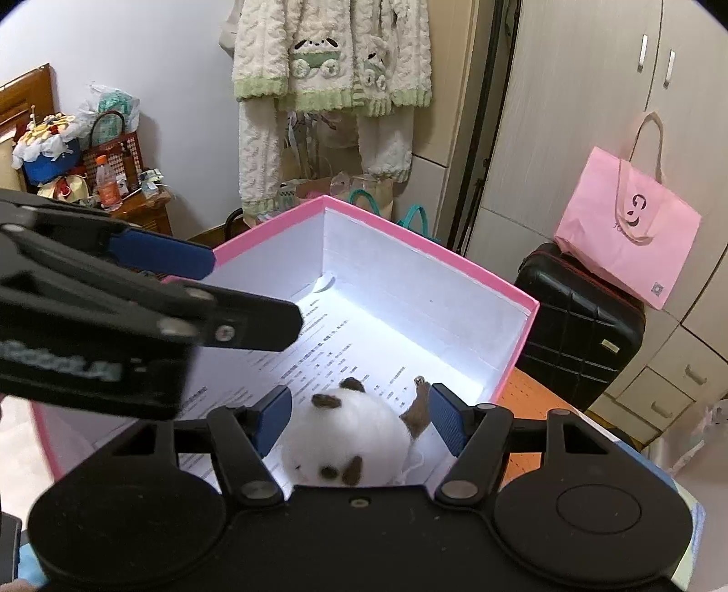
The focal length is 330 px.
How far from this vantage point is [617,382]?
0.849 m

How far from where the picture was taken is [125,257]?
12.9 centimetres

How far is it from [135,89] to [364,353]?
4.107 feet

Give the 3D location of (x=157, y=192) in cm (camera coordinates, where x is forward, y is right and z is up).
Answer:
(83.5, -59.9, 36.3)

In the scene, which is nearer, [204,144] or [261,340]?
[261,340]

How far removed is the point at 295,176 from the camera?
1285mm

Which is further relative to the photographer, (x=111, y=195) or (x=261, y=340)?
(x=111, y=195)

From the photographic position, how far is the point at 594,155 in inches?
22.37

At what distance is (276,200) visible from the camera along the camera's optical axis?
90.1 cm

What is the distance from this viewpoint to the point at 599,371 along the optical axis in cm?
65.0

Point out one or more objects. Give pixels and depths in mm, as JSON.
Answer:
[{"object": "fleece garment", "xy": [332, 58], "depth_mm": 636}]

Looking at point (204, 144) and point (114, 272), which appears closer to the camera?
point (114, 272)

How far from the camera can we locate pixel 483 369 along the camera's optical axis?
0.279 meters

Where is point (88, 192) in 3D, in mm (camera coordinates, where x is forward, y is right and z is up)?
(773, -862, 391)

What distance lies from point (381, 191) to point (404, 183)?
0.524 ft

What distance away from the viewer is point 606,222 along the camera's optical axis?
58.0 centimetres

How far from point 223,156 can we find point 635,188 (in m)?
1.441

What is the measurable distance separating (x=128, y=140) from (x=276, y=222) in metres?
1.037
